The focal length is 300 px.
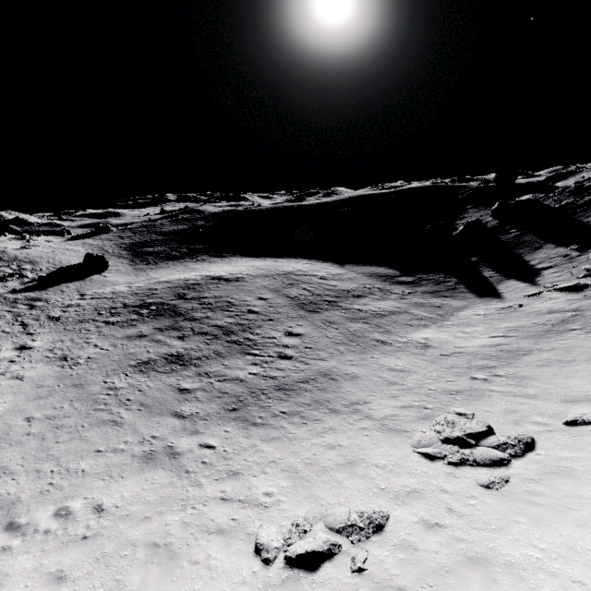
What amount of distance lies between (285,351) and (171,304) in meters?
14.6

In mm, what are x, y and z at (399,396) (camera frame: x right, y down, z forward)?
(4982, 4849, 14172)

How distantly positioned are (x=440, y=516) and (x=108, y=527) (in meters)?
9.23

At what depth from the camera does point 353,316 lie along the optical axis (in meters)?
24.3

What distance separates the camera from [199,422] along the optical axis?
532 inches

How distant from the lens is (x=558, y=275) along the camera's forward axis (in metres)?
23.4

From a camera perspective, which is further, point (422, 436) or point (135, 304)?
point (135, 304)

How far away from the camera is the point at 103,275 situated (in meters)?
40.8

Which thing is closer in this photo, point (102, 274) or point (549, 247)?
point (549, 247)

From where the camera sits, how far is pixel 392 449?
1054cm

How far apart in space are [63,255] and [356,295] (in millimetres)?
45546

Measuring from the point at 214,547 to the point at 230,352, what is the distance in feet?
41.8

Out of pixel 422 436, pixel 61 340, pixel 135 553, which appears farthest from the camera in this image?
pixel 61 340

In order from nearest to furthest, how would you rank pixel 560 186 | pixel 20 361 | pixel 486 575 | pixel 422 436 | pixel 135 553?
1. pixel 486 575
2. pixel 135 553
3. pixel 422 436
4. pixel 20 361
5. pixel 560 186

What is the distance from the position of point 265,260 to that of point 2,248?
3823 centimetres

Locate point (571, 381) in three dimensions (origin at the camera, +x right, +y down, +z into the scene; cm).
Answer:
(1159, 363, 1243)

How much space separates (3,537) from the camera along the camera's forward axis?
841 centimetres

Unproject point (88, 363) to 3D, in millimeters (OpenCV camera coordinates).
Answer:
(-13461, 4407, 19188)

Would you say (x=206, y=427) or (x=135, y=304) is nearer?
(x=206, y=427)

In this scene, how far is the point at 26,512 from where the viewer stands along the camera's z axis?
921cm

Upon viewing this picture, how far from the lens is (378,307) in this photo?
25828 mm

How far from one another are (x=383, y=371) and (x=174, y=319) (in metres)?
17.7

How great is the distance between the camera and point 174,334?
22.6m
